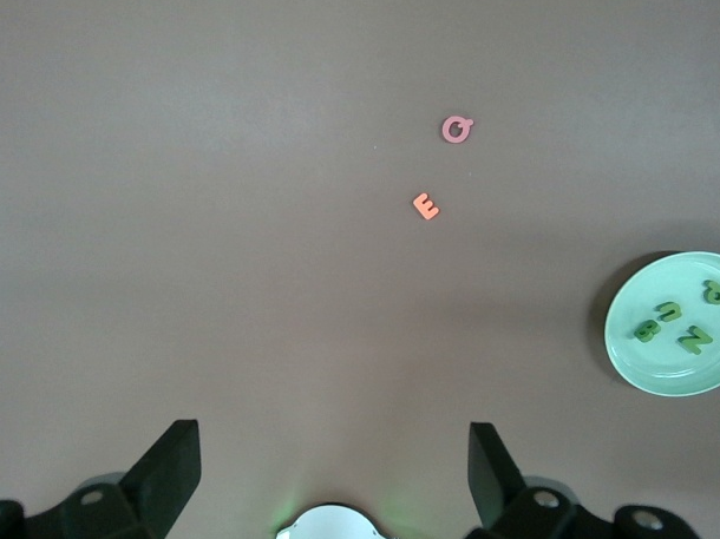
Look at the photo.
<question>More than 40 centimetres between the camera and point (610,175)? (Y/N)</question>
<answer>Y</answer>
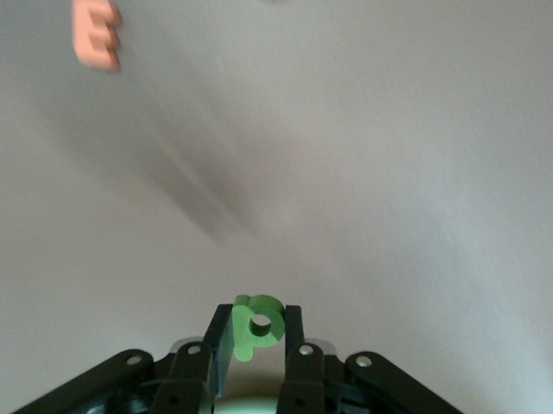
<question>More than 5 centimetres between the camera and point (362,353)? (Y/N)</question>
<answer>Y</answer>
